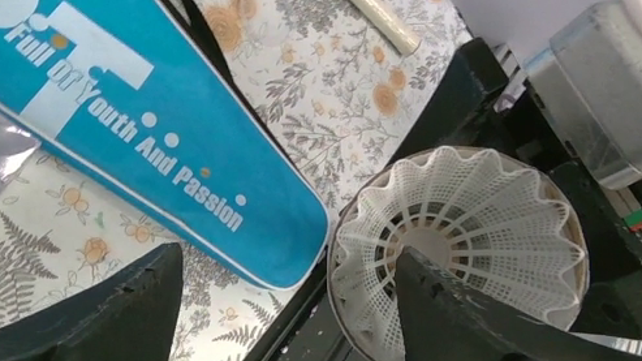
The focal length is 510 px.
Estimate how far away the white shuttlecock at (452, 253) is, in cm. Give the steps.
Actual size ≈ 6.9 cm
Edges: (329, 291), (574, 216)
Size in pixels = √((574 - 329)² + (291 - 216)²) = 256 px
Distance from the camera = focal length × actual size / size in pixels = 510 × 6.9 / 256 = 13.7 cm
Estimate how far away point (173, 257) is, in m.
0.136
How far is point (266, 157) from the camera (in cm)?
46.1
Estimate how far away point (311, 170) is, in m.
0.520
